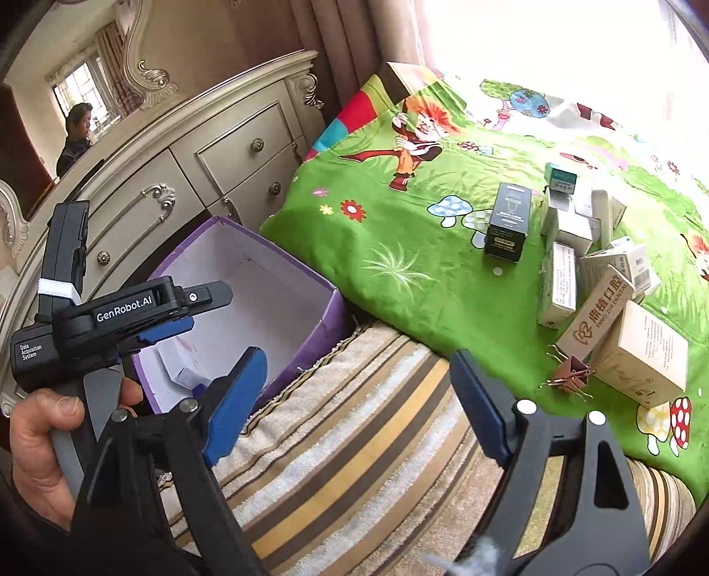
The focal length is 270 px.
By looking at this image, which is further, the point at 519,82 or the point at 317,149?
the point at 519,82

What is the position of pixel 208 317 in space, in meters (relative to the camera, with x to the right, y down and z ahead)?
(-0.263, 0.075, 0.421)

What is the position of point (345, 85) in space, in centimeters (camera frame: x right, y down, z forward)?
(-3.0, -41.8, 49.7)

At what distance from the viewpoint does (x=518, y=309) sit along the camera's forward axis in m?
0.21

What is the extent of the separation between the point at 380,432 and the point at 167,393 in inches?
12.09

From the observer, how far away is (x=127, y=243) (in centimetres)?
36.7

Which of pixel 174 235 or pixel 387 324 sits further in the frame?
pixel 174 235

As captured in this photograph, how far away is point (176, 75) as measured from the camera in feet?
1.71

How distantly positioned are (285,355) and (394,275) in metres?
0.19

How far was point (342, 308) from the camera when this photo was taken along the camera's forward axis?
0.27 meters

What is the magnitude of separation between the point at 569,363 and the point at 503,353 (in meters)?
0.06

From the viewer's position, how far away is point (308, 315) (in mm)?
382

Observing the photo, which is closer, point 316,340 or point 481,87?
point 316,340

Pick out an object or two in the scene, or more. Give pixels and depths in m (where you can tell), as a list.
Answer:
- black carton (508, 226): 0.219 m
- beige carton (643, 355)
- green blanket (399, 266): 0.268 m
- cream dresser (200, 177): 0.418 m
- striped towel (355, 443): 0.128 m

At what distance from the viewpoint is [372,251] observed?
0.28 metres

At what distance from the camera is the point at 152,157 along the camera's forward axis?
334 millimetres

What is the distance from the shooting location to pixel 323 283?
0.27 metres

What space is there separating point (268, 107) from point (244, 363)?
54.1 centimetres
